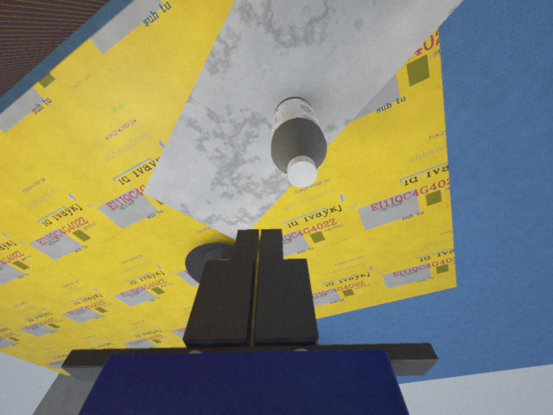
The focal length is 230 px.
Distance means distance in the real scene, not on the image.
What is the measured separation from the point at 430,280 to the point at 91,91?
2.886 ft

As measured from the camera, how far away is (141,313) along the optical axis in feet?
2.584

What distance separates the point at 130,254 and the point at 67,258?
17.8 centimetres

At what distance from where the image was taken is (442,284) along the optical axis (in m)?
0.664

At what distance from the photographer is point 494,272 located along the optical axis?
1.873 metres

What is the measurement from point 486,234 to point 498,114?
896mm

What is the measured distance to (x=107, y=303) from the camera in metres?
0.751

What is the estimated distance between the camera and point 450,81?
105.7cm

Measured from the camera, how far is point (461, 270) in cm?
186.0

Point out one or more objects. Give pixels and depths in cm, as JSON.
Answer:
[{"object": "bottle", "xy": [297, 141], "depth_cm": 25.1}]

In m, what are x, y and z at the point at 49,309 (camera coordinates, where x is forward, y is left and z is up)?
(0.784, 0.771, -0.348)

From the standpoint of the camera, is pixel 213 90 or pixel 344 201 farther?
pixel 344 201

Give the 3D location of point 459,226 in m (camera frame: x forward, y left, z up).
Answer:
(1.584, -1.256, -0.134)

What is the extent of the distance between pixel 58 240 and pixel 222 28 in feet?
2.081

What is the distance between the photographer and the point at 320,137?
0.264 meters

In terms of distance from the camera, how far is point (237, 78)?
35.5 cm

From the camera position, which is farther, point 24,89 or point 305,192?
point 24,89
